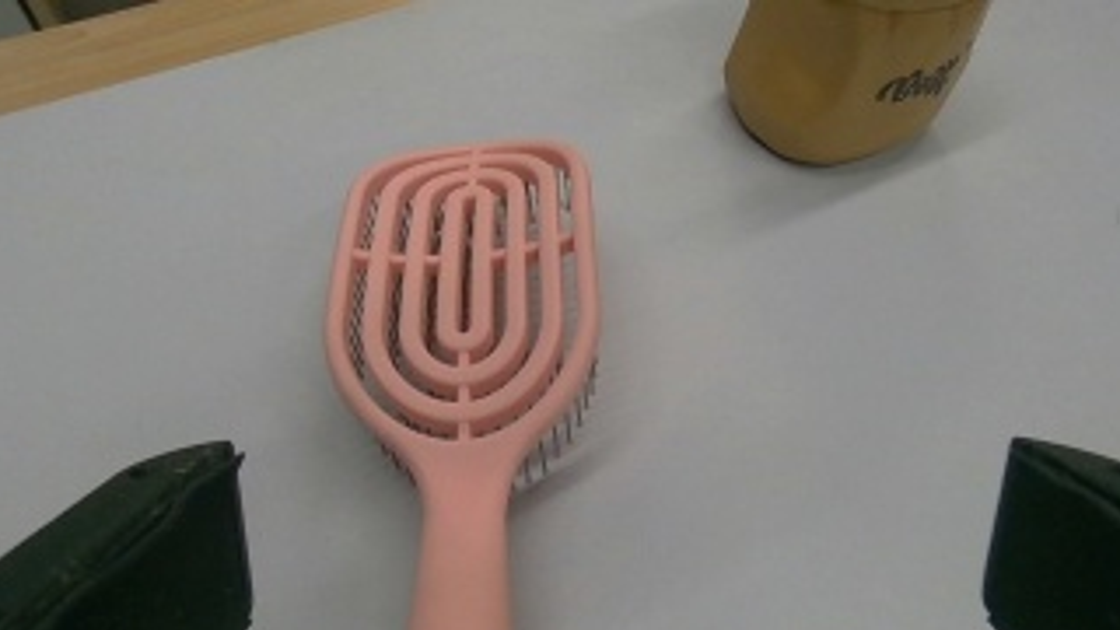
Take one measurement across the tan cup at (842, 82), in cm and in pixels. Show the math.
Real span ≈ 7.8 cm
Edge pixels: (726, 82), (953, 82)
Span in the image = 953 - 726 = 227 px
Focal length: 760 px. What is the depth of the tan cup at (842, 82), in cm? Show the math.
Depth = focal length × real span / span in the image = 760 × 7.8 / 227 = 26.1 cm
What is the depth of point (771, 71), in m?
0.269
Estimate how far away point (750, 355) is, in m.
0.237
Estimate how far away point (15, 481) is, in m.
0.209
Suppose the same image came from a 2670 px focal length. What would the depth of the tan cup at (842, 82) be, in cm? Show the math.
Depth = focal length × real span / span in the image = 2670 × 7.8 / 227 = 91.7 cm
